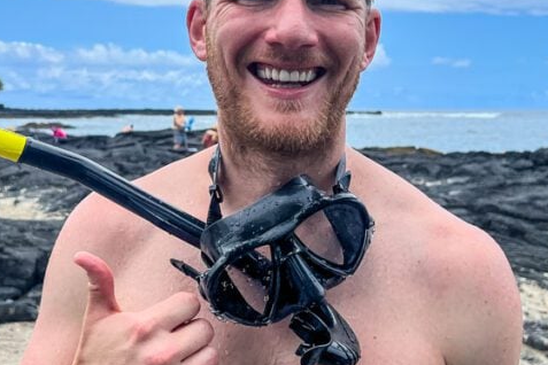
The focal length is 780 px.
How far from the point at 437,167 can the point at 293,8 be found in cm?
2141

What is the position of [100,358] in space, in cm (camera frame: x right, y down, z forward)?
(-33, 33, 147)

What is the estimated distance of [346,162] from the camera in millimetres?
2084

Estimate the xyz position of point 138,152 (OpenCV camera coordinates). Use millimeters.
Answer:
(-4260, -962, 24139)

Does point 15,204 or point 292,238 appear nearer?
point 292,238

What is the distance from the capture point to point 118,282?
2.06 m

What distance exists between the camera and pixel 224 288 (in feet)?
5.56

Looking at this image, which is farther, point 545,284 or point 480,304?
point 545,284

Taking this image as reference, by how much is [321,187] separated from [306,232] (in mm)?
120

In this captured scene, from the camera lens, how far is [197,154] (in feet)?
7.83

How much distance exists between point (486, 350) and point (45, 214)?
44.8 ft

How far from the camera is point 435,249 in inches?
82.1

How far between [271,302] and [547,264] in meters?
9.37

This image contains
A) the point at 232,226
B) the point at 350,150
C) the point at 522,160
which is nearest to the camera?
the point at 232,226

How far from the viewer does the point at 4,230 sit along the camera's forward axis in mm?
10417

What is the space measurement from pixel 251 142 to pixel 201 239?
363 mm

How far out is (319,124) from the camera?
186cm

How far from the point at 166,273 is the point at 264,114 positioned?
1.70 feet

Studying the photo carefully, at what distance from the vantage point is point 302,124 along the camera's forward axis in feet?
6.08

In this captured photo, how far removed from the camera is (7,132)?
142 cm

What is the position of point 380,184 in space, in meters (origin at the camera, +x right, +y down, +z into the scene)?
(0.30, 0.00, 2.24)

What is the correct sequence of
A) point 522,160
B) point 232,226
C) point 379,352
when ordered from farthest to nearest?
1. point 522,160
2. point 379,352
3. point 232,226

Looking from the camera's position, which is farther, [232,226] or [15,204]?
[15,204]
